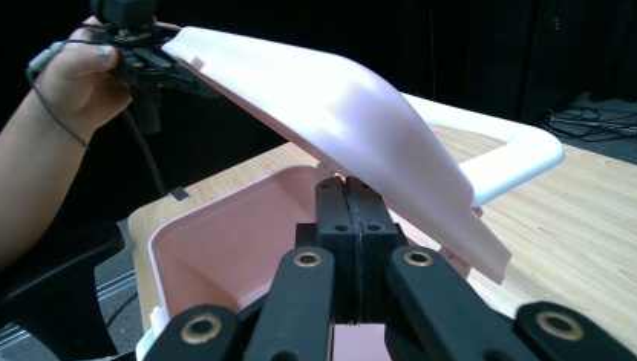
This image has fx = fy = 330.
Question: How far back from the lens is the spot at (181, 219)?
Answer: 0.287 m

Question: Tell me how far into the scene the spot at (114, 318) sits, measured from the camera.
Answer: 1.201 m

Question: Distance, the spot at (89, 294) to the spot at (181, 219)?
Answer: 0.269 m

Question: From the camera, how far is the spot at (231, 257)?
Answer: 0.336 m

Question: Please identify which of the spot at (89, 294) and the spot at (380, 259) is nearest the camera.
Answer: the spot at (380, 259)

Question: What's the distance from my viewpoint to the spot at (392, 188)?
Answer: 0.091 m

